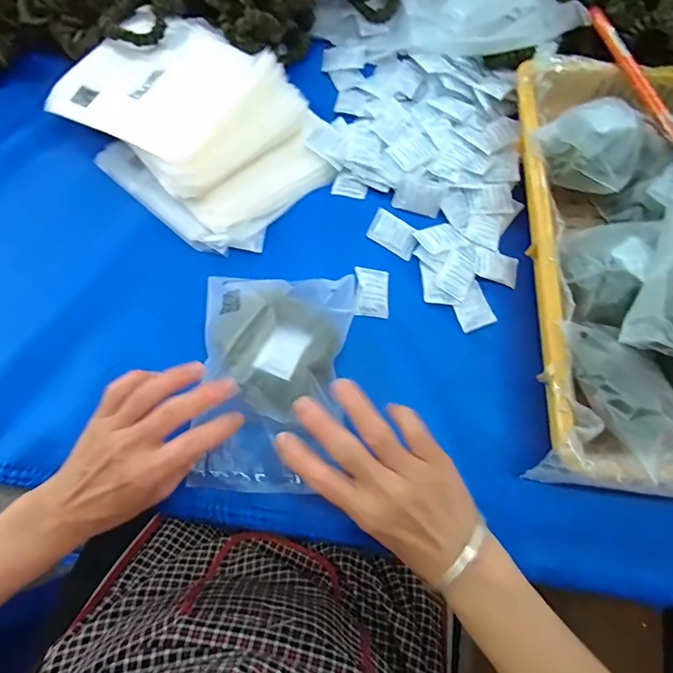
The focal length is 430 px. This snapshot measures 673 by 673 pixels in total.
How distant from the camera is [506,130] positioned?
0.469 metres

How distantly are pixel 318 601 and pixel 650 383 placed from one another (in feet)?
1.155

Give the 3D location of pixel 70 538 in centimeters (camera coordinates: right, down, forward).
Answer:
(-17.8, 13.6, 29.0)

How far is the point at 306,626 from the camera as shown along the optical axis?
0.375 m

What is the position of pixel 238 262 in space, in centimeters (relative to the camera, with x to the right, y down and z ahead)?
(-9.2, -6.9, 40.4)

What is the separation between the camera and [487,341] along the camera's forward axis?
392mm

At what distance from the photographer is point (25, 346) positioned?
36.5 cm

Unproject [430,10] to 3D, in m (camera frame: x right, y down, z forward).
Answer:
(0.104, -0.362, 0.479)

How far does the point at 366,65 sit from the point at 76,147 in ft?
1.034

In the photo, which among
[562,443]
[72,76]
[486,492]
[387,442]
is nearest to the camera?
[387,442]

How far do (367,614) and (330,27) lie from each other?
644 mm

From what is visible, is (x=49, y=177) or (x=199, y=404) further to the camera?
(x=49, y=177)

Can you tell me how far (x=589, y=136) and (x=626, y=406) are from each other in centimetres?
22.8

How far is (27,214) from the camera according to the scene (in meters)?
0.410

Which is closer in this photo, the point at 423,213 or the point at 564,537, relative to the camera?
the point at 564,537

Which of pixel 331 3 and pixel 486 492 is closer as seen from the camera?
pixel 486 492

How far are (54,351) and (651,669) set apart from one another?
67.0 cm

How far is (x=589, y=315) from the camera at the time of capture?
368 mm

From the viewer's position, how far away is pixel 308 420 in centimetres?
28.5

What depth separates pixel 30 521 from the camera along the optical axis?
0.284 metres

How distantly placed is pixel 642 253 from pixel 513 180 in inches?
5.65

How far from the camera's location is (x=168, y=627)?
35.4 centimetres

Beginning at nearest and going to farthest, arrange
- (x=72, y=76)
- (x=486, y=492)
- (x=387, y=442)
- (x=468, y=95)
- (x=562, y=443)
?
1. (x=387, y=442)
2. (x=562, y=443)
3. (x=486, y=492)
4. (x=72, y=76)
5. (x=468, y=95)
